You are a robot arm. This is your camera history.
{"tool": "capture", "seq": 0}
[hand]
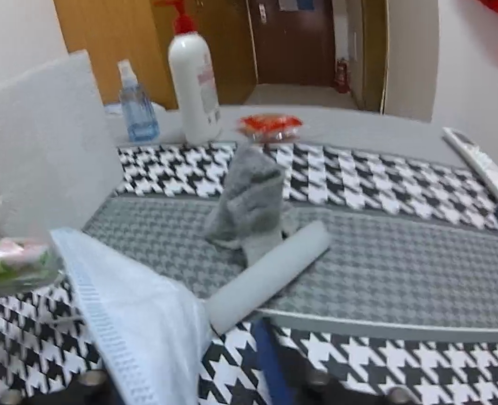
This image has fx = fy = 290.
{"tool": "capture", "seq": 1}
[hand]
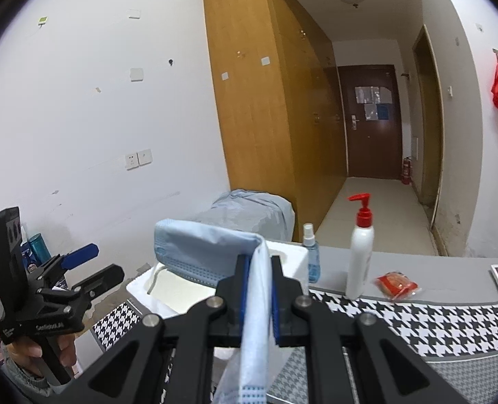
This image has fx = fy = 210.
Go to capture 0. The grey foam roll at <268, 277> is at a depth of 166 mm.
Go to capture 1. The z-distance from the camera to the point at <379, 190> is 2734 mm.
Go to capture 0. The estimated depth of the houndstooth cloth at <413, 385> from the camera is 119 mm.
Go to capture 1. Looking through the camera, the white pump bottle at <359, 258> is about 300 mm away.
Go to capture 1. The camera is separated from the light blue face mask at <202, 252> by 135 mm.
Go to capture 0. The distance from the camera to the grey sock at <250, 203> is 180 mm.
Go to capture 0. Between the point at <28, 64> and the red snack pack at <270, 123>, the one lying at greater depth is the point at <28, 64>.
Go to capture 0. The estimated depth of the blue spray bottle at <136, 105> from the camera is 383 mm.
